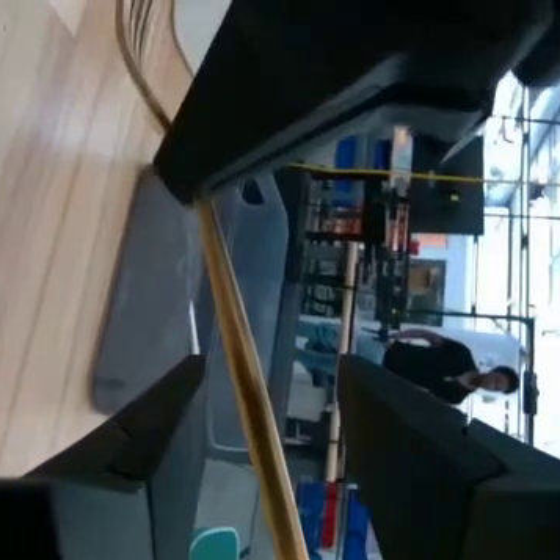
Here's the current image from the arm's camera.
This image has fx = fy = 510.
- depth to the gold fork at (243, 369): 0.114m.
- lateral move to align with the gold fork at (243, 369): 0.008m to the left.
